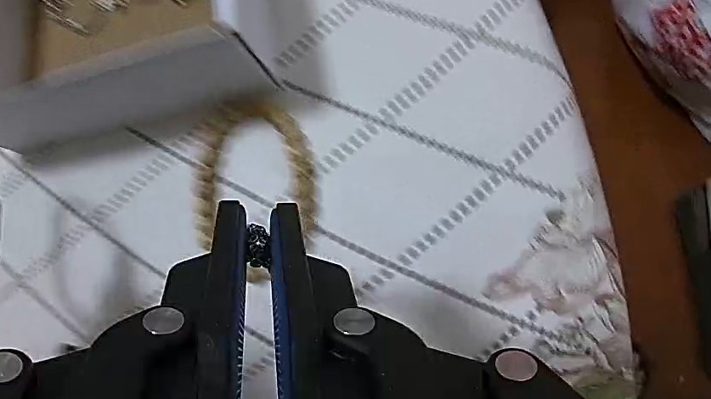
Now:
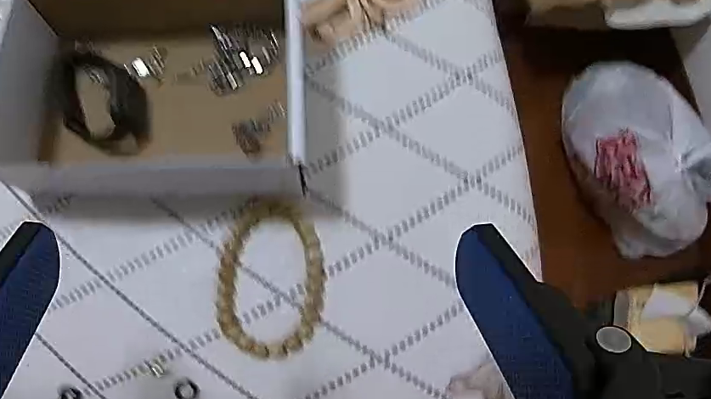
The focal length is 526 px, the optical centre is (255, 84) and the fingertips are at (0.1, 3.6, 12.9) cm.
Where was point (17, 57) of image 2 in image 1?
out of view
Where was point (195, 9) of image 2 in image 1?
out of view
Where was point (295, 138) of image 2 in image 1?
[226, 6]
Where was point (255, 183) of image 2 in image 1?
[216, 80]
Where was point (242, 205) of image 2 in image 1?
[214, 113]
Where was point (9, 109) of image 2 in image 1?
out of view
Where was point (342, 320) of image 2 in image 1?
[342, 225]
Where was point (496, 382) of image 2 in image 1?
[548, 279]
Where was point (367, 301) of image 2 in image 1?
[373, 199]
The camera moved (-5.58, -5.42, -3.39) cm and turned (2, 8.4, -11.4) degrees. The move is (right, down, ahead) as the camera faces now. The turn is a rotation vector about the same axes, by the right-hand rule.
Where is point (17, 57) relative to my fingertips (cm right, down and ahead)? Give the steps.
In image 1: out of view, so can't triangulate
Depth ≈ 30.6 cm
Right of the camera ≈ -15.0 cm
Down from the camera ≈ -1.7 cm
Offset = (right, down, depth) - fingertips = (-15.0, -1.7, 30.6) - (0.1, 3.6, 12.9) = (-15.1, -5.3, 17.7) cm
Would closing now pinch that exact spot? no
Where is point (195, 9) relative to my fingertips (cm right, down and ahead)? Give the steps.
In image 1: out of view, so can't triangulate
Depth ≈ 33.3 cm
Right of the camera = (x - centre x) * depth / focal length = (195 - 255) * 33.3 / 526 = -3.8 cm
Down from the camera = (y - centre y) * depth / focal length = (9 - 84) * 33.3 / 526 = -4.7 cm
Offset = (right, down, depth) - fingertips = (-3.8, -4.7, 33.3) - (0.1, 3.6, 12.9) = (-3.9, -8.3, 20.4) cm
Would closing now pinch that exact spot? no
